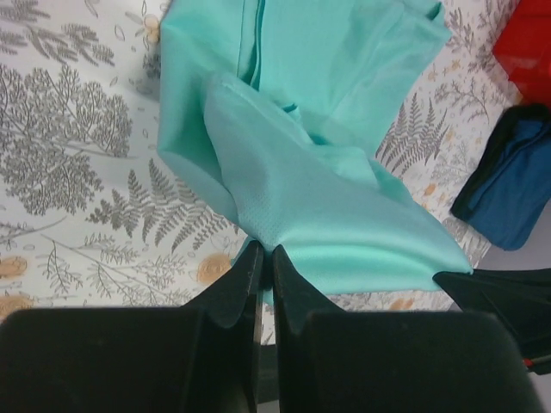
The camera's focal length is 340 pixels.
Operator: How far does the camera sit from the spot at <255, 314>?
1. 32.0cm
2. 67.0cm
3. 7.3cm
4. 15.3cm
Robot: 3
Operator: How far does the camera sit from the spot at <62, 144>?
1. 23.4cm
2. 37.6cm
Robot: 1
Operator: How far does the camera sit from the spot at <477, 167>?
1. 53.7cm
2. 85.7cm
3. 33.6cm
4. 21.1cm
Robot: 1
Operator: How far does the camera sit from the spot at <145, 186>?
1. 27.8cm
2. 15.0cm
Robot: 1
